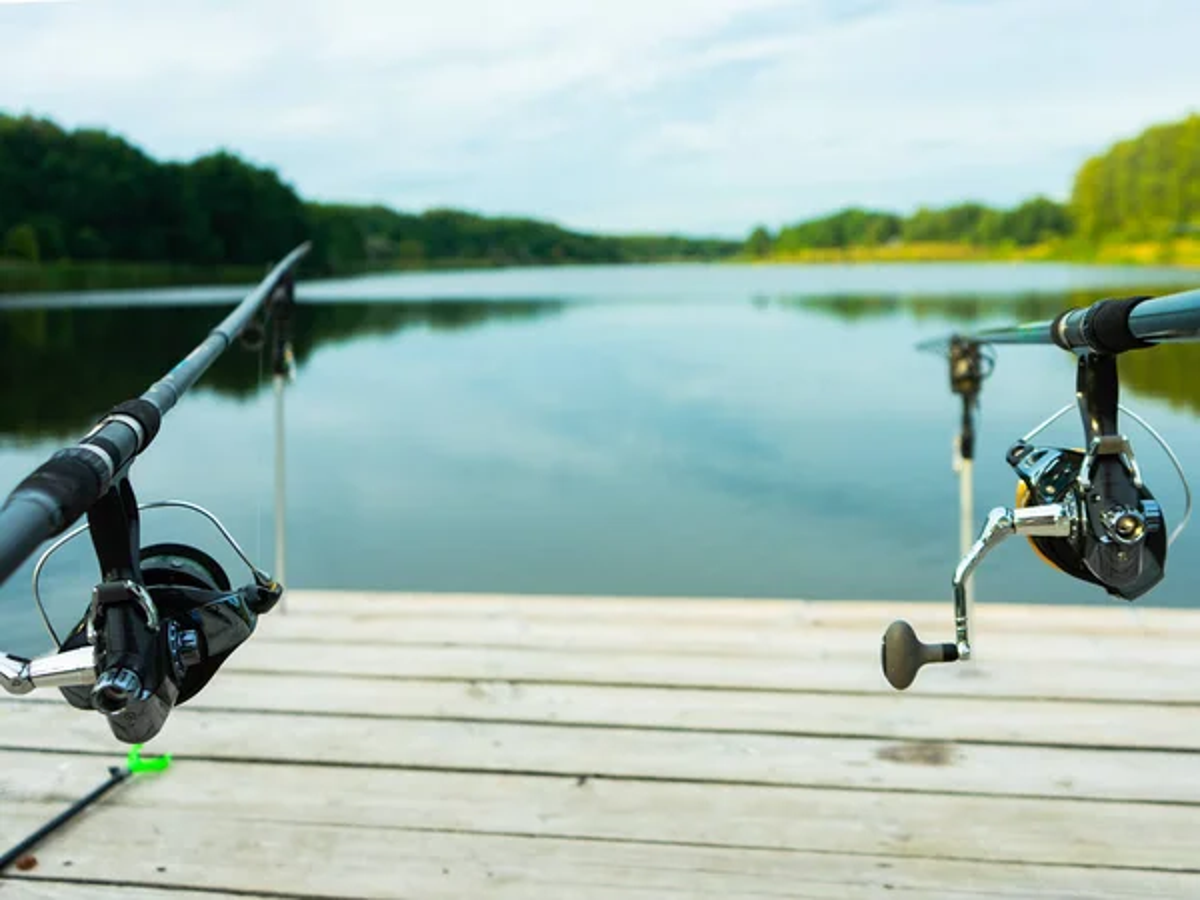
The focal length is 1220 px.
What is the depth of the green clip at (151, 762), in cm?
214.3
